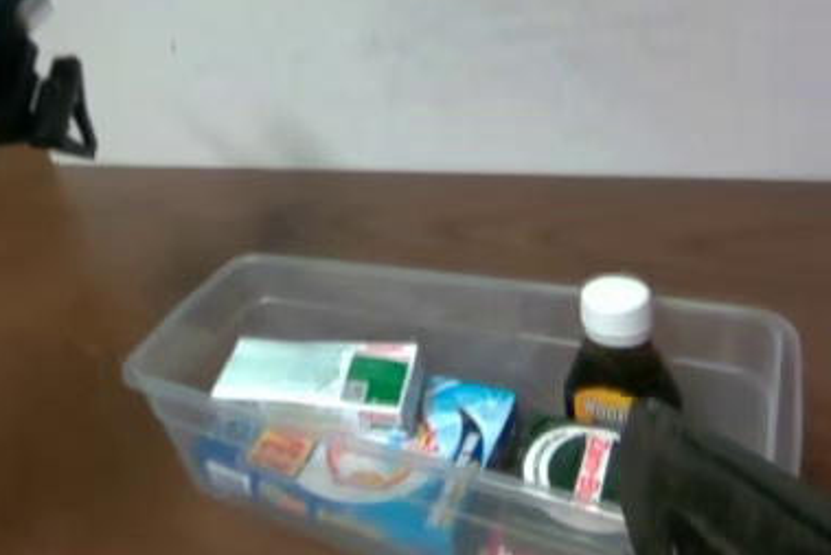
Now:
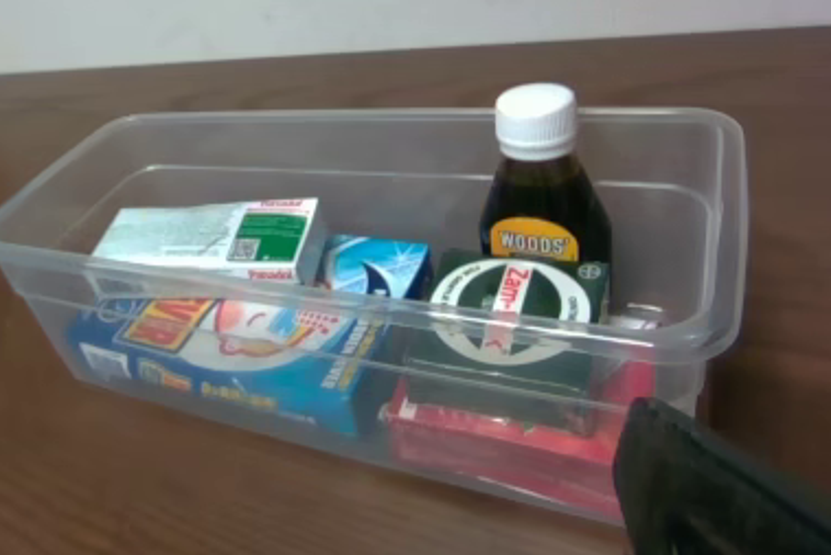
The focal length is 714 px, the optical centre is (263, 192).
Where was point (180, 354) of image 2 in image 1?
[298, 480]
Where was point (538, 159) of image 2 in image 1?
[619, 345]
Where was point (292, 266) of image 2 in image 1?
[397, 411]
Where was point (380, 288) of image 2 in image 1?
[473, 432]
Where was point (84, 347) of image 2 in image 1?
[210, 465]
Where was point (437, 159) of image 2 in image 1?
[525, 321]
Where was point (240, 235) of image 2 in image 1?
[350, 377]
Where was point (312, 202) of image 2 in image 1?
[412, 348]
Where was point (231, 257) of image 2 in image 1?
[343, 398]
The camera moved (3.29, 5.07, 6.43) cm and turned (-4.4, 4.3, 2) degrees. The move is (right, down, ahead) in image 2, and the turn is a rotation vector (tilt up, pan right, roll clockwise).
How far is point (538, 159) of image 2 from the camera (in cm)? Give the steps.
In image 1: (619, 345)
Lens distortion: small
With the camera's turn undone = (619, 345) rotated by (4.4, -4.3, -2) degrees = (554, 273)
Parallax in y = 273 - 159 = 114 px
Pixels from centre = 273 - 192 = 81 px
Depth = (focal length * move down - pixels from centre * move ahead) / parallax = (714 * 5.07 - 81 * 6.43) / 114 = (3619.98 - 520.83) / 114 = 3099.15 / 114 = 27.2 cm
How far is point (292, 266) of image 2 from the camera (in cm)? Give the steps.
In image 1: (397, 411)
Lens distortion: small
With the camera's turn undone = (397, 411) rotated by (4.4, -4.3, -2) degrees = (346, 346)
Parallax in y = 346 - 266 = 80 px
Pixels from centre = 346 - 192 = 154 px
Depth = (focal length * move down - pixels from centre * move ahead) / parallax = (714 * 5.07 - 154 * 6.43) / 80 = (3619.98 - 990.22) / 80 = 2629.76 / 80 = 32.9 cm
